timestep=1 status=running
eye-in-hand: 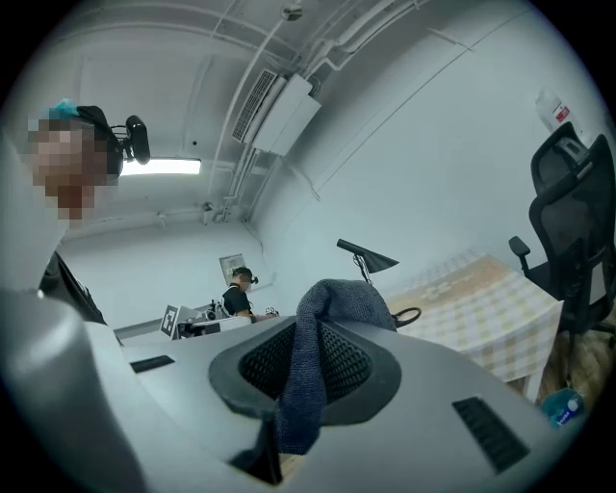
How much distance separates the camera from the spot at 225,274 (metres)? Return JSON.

{"result_m": 2.43}

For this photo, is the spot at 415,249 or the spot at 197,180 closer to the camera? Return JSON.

{"result": "spot at 415,249"}

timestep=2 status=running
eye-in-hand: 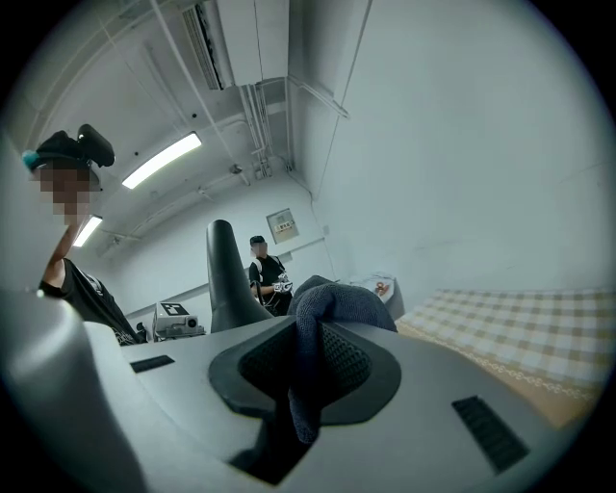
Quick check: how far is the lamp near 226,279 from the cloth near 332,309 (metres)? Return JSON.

{"result_m": 0.11}

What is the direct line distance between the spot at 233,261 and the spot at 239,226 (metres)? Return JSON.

{"result_m": 2.69}

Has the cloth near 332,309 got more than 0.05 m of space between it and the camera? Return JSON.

{"result": true}

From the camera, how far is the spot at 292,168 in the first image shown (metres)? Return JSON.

{"result_m": 2.01}

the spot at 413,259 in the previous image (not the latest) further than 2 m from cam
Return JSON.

{"result": false}

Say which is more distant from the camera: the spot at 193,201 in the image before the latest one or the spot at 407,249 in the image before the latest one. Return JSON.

{"result": "spot at 193,201 in the image before the latest one"}

